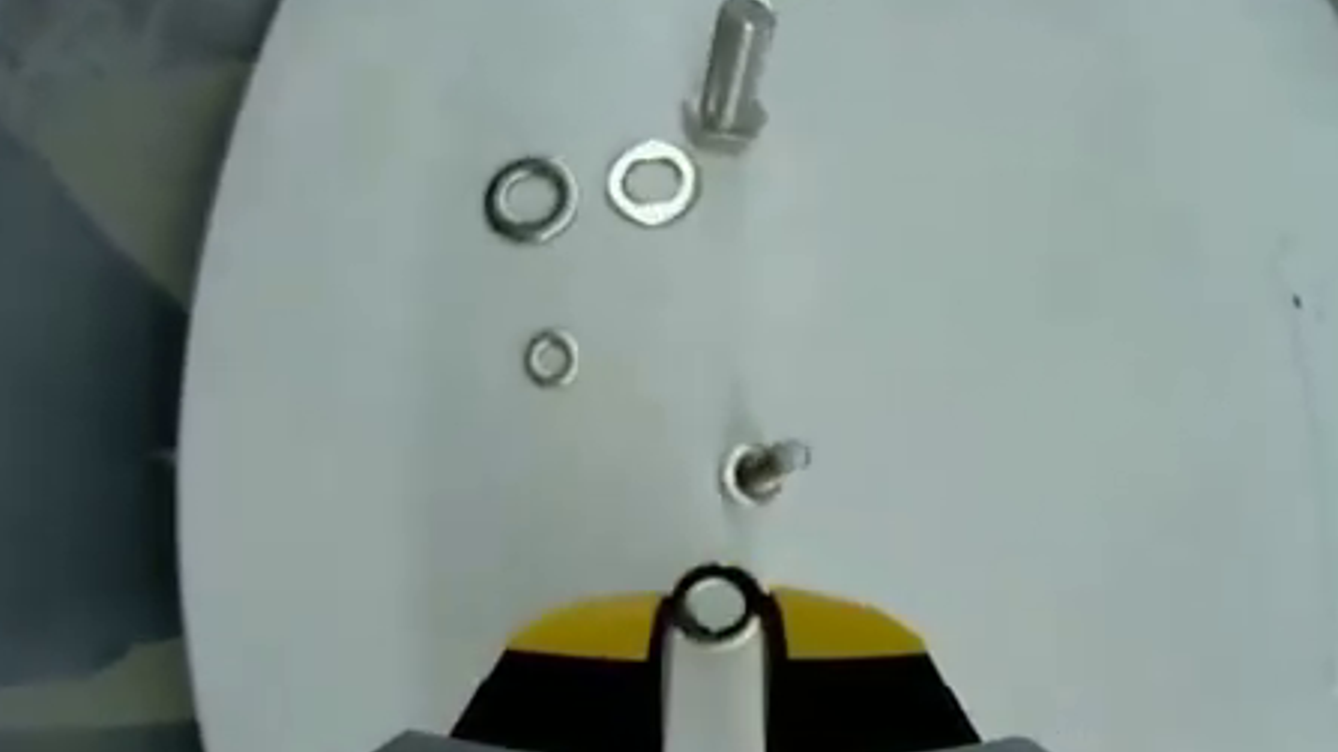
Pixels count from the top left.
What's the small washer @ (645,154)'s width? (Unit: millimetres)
around 33 mm

